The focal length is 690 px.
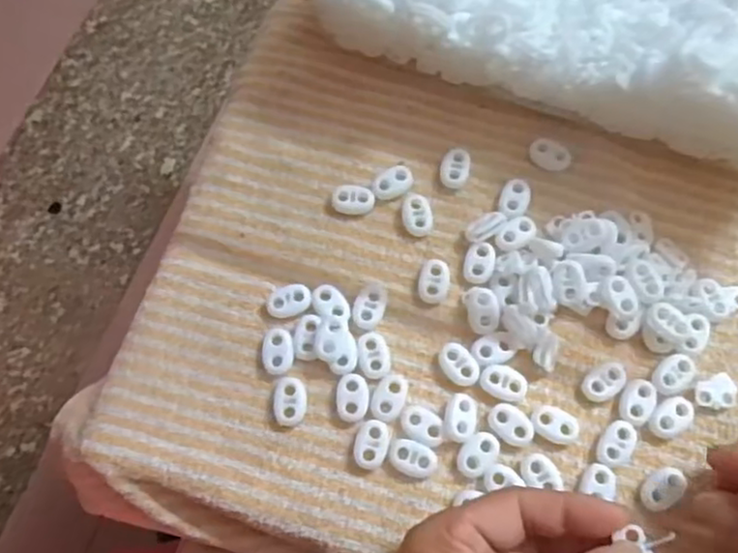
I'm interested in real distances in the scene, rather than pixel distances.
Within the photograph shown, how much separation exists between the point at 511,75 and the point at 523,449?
18.2cm

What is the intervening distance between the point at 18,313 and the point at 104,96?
326 millimetres

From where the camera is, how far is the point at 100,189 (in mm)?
926

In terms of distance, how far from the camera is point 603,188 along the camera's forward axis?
367mm

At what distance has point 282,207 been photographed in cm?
36.0

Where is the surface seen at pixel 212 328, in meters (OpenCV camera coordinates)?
(-0.078, 0.026, 0.342)

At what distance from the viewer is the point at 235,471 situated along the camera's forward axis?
31.8 cm

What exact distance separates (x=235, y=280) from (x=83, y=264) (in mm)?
624

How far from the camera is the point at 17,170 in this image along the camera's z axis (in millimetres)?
931

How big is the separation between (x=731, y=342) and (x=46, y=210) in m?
0.842

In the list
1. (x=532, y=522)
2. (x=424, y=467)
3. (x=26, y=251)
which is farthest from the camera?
(x=26, y=251)

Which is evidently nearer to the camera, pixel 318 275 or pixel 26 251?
pixel 318 275

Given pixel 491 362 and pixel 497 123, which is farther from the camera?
pixel 497 123

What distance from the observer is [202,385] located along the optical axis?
0.333 metres

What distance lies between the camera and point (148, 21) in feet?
3.332

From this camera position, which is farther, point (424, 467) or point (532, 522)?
point (424, 467)

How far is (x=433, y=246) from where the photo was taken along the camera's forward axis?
35.6cm

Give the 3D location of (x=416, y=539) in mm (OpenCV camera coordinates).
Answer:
(19, 106, 277)

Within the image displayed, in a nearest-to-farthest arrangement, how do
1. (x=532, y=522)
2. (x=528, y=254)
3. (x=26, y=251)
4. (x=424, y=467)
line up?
(x=532, y=522) < (x=424, y=467) < (x=528, y=254) < (x=26, y=251)

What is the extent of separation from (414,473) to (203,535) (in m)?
0.107

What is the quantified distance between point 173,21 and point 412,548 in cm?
93.3

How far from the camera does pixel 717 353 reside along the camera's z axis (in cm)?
33.7

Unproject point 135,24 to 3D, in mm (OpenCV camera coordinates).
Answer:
(-343, -371, 1016)
